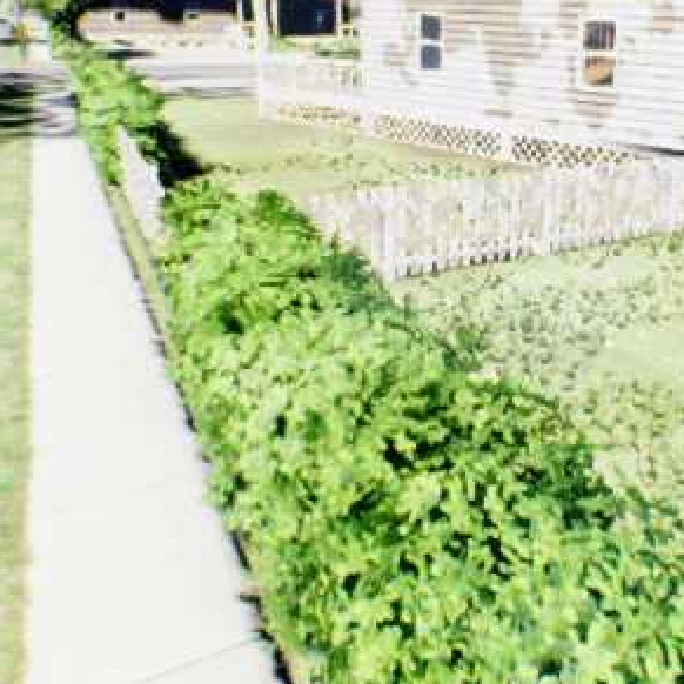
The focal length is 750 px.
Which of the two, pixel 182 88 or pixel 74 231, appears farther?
pixel 182 88

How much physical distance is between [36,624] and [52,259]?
7.01 meters

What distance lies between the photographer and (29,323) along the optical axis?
30.2ft

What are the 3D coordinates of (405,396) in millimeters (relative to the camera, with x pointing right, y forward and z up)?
(349, 4020, -253)

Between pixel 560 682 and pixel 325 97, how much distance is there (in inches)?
827

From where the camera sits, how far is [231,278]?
5327mm

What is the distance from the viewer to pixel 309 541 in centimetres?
387

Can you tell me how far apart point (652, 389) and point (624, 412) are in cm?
58

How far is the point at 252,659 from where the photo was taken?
4698 millimetres

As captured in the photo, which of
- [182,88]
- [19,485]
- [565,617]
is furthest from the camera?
[182,88]

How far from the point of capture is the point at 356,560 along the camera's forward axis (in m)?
3.19

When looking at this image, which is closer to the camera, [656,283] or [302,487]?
[302,487]

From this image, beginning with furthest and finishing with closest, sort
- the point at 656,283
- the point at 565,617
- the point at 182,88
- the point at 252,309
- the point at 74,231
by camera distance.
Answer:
1. the point at 182,88
2. the point at 74,231
3. the point at 656,283
4. the point at 252,309
5. the point at 565,617

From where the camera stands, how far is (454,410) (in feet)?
12.2

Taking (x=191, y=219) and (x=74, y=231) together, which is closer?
(x=191, y=219)

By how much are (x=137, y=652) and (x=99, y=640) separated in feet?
0.82

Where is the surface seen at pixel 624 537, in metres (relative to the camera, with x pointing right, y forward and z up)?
(1.00, 2.70, -0.68)

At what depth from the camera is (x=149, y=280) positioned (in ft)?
33.6

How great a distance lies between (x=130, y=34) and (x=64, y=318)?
54698mm

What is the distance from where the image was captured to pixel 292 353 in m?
4.15

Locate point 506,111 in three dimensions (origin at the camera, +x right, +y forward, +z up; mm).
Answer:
(3830, 16770, 5401)

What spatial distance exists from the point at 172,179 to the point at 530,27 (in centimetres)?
834

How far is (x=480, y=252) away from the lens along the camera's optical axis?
409 inches
